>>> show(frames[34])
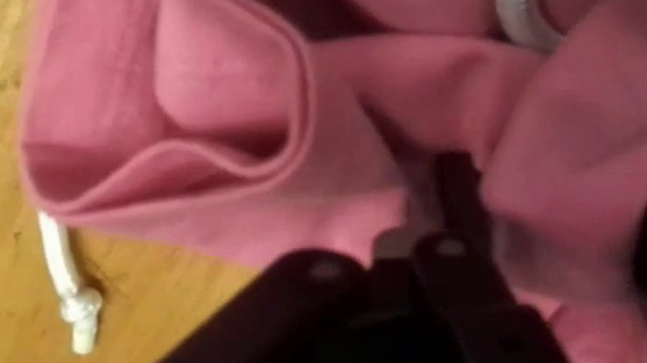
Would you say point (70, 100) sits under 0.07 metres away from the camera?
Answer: no
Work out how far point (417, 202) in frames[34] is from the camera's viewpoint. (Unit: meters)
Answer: 0.152
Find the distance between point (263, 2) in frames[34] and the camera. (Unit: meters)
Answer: 0.137
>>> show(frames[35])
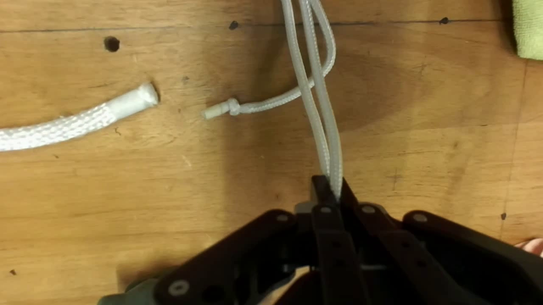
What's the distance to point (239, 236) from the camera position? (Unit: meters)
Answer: 0.109
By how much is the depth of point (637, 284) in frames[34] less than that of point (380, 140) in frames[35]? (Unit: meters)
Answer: 0.083
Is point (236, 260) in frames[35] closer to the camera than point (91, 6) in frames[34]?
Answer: yes
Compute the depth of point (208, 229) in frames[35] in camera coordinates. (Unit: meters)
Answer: 0.237
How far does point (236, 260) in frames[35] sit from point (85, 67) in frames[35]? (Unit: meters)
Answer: 0.174
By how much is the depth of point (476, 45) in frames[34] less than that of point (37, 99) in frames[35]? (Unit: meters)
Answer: 0.065
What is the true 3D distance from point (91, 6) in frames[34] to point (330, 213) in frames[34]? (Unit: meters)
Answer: 0.053
